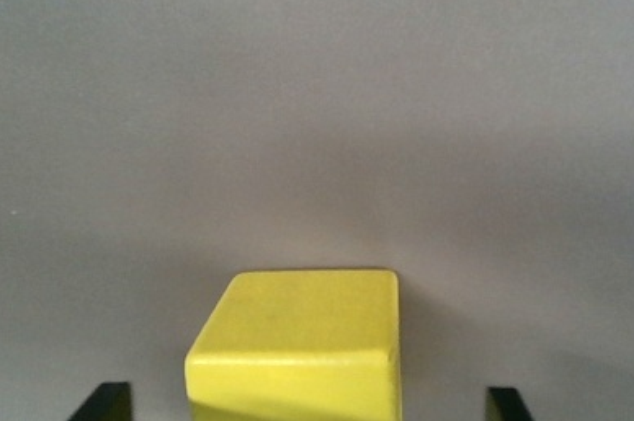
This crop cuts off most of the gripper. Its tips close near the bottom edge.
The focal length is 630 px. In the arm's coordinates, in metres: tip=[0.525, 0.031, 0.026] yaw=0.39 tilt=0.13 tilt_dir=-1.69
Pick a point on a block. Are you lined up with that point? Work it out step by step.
Block: pixel (304, 408)
Where the gripper would land: (315, 405)
Offset right in the picture ≈ 0.000 m
Offset up in the picture ≈ 0.011 m
Picture right, in the arm's axes = (cos(yaw), sin(yaw)) = (cos(0.39), sin(0.39)) = (0.925, 0.380)
Picture up, in the arm's axes = (-sin(yaw), cos(yaw)) = (-0.380, 0.925)
Move = offset right * picture right + offset up * picture up = 0.000 * (0.925, 0.380) + 0.011 * (-0.380, 0.925) = (-0.004, 0.010) m
Target = tip + move = (0.525, 0.031) + (-0.004, 0.010) = (0.521, 0.041) m
Length of the move = sqrt((-0.004)^2 + 0.010^2) = 0.011 m
Lined up (within 0.02 m)? 0.011 < 0.02, so yes
